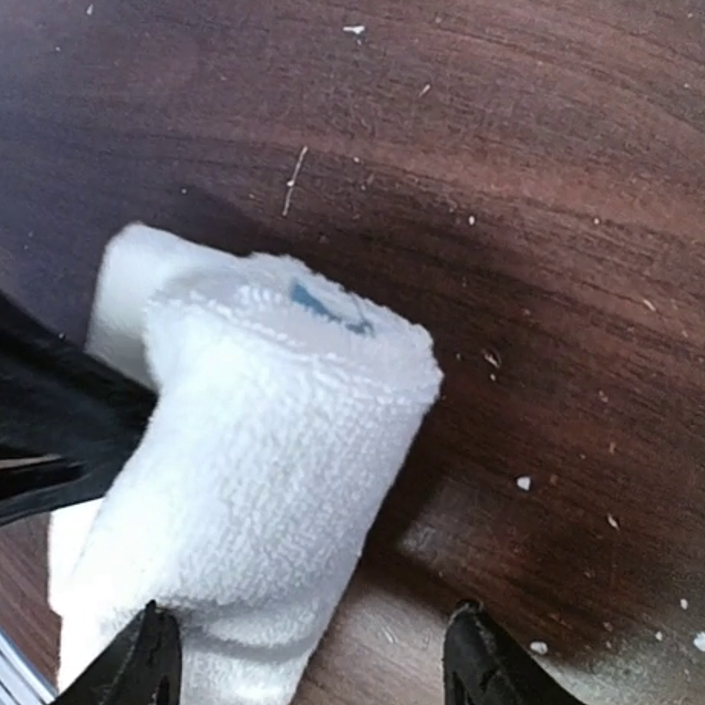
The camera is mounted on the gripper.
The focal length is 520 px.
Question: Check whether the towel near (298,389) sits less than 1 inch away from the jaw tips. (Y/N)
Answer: N

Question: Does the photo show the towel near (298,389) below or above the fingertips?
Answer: above

